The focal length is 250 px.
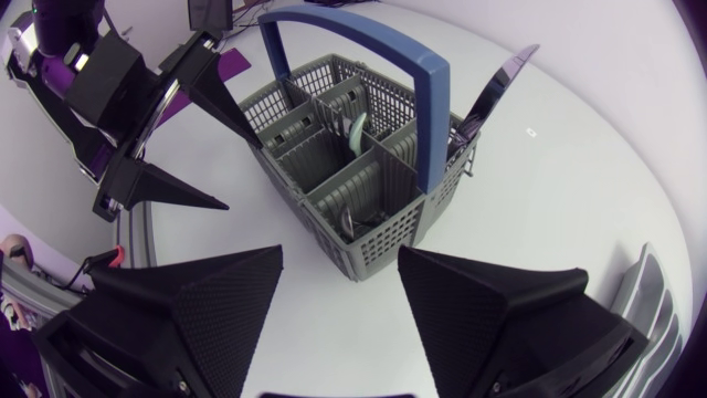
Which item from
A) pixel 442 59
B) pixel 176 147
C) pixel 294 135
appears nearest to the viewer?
pixel 442 59

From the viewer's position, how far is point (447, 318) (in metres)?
0.068

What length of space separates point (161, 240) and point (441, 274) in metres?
0.410

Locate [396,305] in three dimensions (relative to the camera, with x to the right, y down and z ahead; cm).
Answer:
(5.3, 12.1, 23.1)

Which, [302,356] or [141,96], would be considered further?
[302,356]

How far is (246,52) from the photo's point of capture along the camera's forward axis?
65.8 cm

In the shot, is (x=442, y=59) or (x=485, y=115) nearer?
(x=442, y=59)

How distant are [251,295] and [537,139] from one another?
43.5cm

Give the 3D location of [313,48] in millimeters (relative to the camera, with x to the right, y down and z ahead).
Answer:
(-78, -358, 579)

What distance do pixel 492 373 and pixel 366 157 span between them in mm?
177

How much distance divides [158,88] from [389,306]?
0.276m

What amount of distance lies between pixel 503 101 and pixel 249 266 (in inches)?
18.61

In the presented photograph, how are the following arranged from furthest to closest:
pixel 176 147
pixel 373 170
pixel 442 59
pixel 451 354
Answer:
pixel 176 147
pixel 373 170
pixel 442 59
pixel 451 354

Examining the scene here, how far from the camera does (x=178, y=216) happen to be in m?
0.341

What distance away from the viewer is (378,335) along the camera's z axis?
216 millimetres

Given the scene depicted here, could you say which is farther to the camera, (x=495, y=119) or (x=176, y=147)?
(x=176, y=147)

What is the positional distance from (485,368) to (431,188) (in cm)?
12.4

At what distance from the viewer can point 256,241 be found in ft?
0.972

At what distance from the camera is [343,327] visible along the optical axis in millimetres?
226

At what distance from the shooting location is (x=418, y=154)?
141mm

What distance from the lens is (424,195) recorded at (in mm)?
161

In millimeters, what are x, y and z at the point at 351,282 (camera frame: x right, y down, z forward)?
(9, 101, 252)

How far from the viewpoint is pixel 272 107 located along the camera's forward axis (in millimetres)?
297
